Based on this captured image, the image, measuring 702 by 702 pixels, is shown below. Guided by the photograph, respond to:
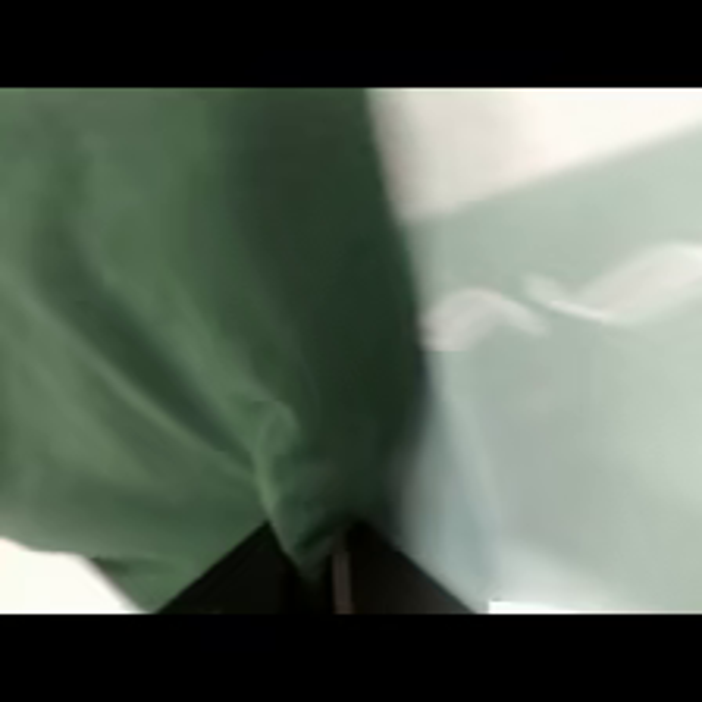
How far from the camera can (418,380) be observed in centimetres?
13.8

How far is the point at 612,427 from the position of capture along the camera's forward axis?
115 millimetres

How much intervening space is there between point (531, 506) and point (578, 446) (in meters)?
0.017

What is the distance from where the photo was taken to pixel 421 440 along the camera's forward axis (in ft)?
0.466

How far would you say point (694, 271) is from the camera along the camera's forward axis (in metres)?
0.097

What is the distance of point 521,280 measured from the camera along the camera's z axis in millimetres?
118

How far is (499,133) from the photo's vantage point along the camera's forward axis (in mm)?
111

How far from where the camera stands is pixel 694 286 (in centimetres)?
9.8

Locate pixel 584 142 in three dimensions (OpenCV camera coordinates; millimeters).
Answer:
(40, -35, 102)

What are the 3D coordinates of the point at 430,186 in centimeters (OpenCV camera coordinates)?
(2.2, -3.5, 12.4)

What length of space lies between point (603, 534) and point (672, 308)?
0.042 m

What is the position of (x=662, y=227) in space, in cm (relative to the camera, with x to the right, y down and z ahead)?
(4.9, -2.2, 9.8)

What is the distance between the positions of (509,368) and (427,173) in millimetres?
37

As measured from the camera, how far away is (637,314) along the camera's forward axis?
10.5 centimetres

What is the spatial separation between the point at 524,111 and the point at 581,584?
8.2 centimetres

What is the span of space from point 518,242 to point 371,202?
28 mm

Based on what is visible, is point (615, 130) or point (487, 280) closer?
point (615, 130)

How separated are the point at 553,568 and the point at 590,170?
7.2 centimetres

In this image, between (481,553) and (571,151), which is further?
(481,553)

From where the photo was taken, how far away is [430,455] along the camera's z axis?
14.3 cm
